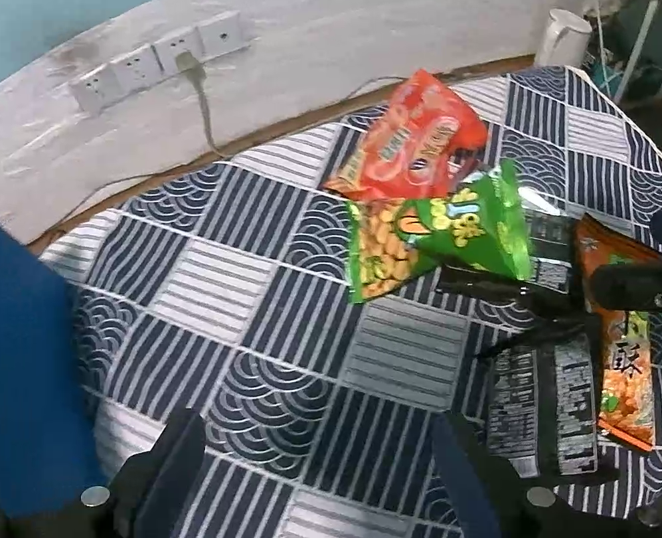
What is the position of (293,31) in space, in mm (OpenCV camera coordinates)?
(-69, -478, 716)

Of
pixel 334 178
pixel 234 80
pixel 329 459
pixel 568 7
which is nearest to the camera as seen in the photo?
pixel 329 459

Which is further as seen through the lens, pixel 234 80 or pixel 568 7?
pixel 568 7

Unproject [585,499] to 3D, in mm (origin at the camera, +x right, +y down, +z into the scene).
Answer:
(159, 136, 185)

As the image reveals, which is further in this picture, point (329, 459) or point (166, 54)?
point (166, 54)

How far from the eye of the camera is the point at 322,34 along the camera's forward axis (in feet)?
2.452

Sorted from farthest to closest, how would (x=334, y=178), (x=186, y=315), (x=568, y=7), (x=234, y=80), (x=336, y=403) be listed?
(x=568, y=7) > (x=234, y=80) > (x=334, y=178) > (x=186, y=315) > (x=336, y=403)

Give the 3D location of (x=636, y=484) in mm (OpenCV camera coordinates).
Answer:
(199, 131, 179)

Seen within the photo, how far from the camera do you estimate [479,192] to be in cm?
25.3

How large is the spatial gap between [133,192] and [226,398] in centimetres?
75.2

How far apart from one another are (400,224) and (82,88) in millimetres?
672

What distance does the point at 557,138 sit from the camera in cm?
36.5

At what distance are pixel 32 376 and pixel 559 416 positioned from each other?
304 millimetres

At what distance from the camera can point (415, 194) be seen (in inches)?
12.17

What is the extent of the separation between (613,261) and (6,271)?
16.49 inches

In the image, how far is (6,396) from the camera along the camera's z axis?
155mm

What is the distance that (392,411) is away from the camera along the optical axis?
24.6 cm

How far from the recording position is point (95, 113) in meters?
0.649

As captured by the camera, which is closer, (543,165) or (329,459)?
(329,459)

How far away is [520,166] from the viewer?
35.2 centimetres

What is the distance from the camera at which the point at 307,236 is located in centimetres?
31.7

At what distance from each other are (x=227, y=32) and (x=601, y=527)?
2.681 feet

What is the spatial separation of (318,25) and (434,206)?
663 millimetres
